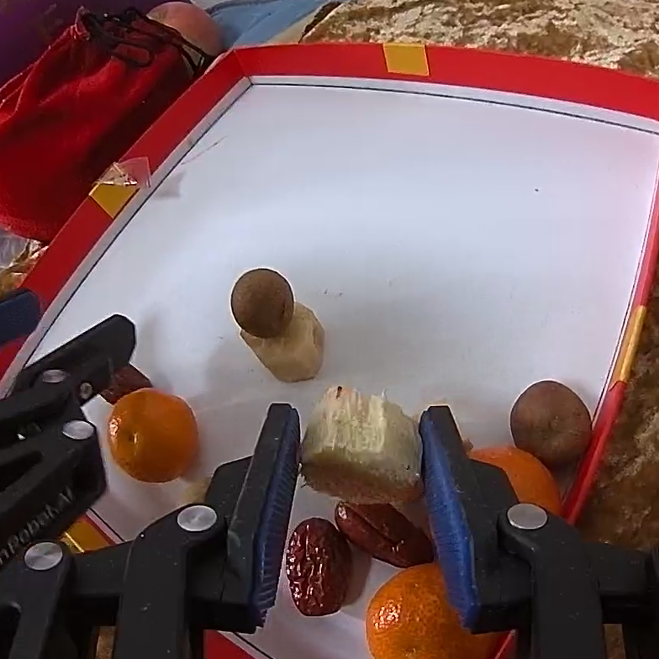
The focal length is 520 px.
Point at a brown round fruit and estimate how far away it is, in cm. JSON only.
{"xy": [261, 294], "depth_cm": 16.6}
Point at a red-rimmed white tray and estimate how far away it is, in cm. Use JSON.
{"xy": [462, 211], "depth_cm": 20.6}
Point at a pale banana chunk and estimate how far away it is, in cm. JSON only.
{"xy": [360, 445], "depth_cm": 10.9}
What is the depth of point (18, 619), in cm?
5.2
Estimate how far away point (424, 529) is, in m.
0.14
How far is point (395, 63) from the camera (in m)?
0.25
